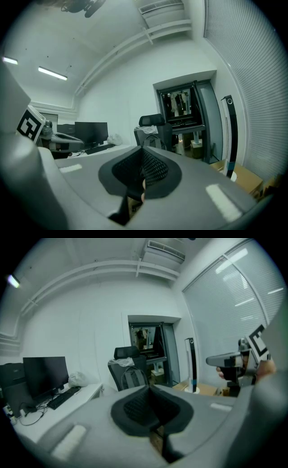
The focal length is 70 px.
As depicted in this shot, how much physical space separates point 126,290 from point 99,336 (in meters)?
1.02

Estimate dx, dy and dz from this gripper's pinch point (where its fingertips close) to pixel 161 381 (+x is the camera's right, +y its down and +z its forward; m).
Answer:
(0.452, 0.817, 1.813)

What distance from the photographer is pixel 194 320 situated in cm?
108.1

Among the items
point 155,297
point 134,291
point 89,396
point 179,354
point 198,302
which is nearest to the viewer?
point 89,396

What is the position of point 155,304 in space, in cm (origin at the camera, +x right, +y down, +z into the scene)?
(17.6, -92.6, 116.2)

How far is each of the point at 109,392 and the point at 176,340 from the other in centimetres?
178.6

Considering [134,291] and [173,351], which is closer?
[134,291]

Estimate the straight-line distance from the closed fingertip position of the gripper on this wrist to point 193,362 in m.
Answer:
0.97

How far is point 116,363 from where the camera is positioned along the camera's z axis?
0.77 m

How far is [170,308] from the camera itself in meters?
1.25

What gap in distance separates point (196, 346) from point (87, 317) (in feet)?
6.55

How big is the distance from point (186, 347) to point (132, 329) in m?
1.05

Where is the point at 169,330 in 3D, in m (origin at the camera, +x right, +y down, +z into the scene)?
(0.610, -0.560, 1.642)

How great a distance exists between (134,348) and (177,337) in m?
1.17

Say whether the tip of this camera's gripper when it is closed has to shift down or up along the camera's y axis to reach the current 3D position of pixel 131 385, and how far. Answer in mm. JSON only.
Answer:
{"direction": "down", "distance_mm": 285}

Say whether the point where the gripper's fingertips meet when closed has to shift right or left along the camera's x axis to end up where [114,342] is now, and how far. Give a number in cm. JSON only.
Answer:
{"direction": "left", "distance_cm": 47.7}

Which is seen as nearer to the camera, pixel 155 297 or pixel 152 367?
pixel 155 297

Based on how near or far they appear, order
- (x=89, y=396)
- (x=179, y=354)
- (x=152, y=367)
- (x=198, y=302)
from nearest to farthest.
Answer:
(x=89, y=396), (x=198, y=302), (x=179, y=354), (x=152, y=367)

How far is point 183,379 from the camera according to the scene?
1.55 metres

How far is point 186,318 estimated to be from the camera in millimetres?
1191

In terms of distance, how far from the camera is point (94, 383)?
2.735 feet

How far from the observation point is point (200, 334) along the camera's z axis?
1022 millimetres

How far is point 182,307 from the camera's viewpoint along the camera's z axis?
3.960ft

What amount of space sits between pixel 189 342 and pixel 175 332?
34.04 inches

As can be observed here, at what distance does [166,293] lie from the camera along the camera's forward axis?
1272 millimetres

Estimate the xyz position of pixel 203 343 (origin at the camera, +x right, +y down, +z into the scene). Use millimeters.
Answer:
(1021, -150, 1003)

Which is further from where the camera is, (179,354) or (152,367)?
(152,367)
